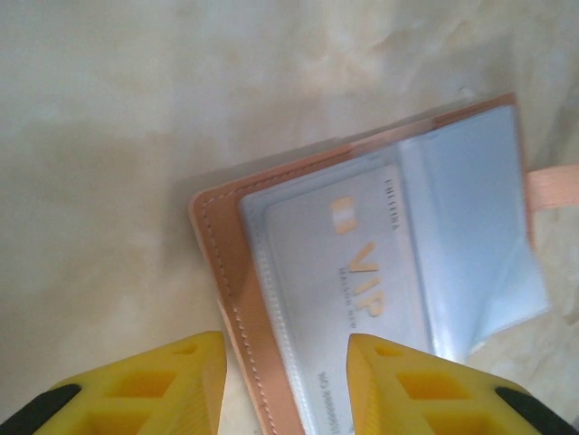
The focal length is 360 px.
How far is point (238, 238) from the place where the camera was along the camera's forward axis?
102 mm

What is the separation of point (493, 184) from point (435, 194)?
0.122 ft

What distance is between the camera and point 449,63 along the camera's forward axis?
0.15 m

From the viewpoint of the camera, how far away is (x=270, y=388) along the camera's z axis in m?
0.11

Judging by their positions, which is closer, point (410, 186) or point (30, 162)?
point (30, 162)

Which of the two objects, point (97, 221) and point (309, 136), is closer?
point (97, 221)

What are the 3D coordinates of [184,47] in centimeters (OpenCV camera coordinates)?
(-2.7, -4.7, 9.7)

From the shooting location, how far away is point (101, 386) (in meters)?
0.06

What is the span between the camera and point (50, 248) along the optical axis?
0.09 metres

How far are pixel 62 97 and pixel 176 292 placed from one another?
0.187 ft

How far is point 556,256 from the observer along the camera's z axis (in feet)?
0.66

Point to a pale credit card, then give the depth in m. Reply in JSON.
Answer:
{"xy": [357, 272], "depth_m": 0.120}

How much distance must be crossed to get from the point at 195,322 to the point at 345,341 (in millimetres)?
50

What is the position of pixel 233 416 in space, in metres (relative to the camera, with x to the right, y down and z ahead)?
(-0.016, 0.062, 0.111)

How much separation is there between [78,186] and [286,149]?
6.0cm

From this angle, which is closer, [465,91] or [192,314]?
[192,314]

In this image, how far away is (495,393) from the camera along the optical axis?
6.1 centimetres

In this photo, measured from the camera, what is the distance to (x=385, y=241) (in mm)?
124
